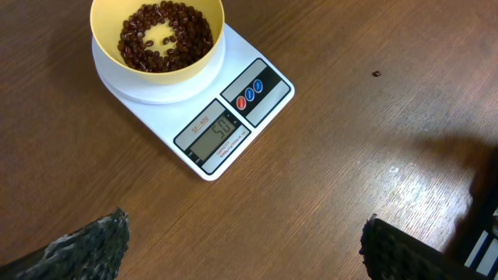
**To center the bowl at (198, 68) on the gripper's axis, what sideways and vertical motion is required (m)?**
left: 0.049 m; up: 0.027 m

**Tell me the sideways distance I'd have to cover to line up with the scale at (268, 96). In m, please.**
right: 0.023 m

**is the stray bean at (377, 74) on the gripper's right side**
yes

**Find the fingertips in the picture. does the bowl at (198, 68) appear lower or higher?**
higher

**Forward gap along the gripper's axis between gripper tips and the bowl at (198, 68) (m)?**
0.180 m

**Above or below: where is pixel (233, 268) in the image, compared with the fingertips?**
below

